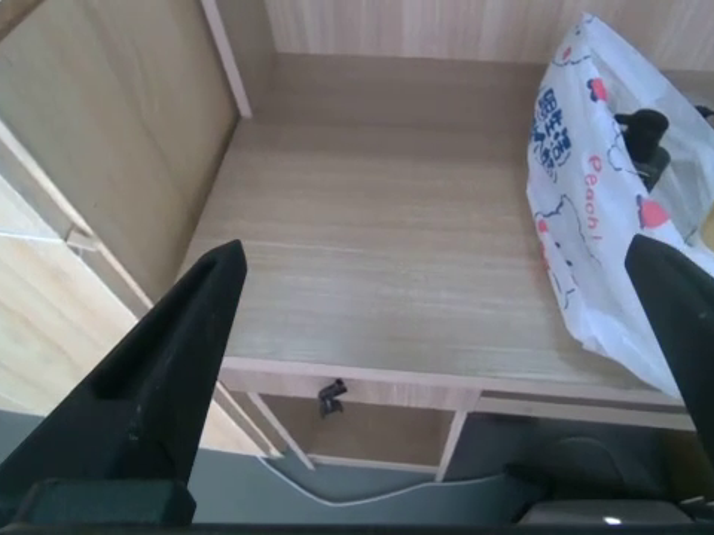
The direct distance between the bag near (x=583, y=223) and the spot at (x=411, y=393) works out to 22.2 cm.
The bag near (x=583, y=223) lies at roughly 38.4 cm from the camera.
Relative to the camera, the spot at (x=411, y=393) sits at a depth of 47.5 cm.
Relative to the spot at (x=0, y=158), the spot at (x=15, y=419) is further back by 83.3 cm.
Comparing the spot at (x=139, y=381) and the spot at (x=268, y=443), the more distant object is the spot at (x=268, y=443).
The camera sees the spot at (x=409, y=293) at a depth of 43.4 cm.
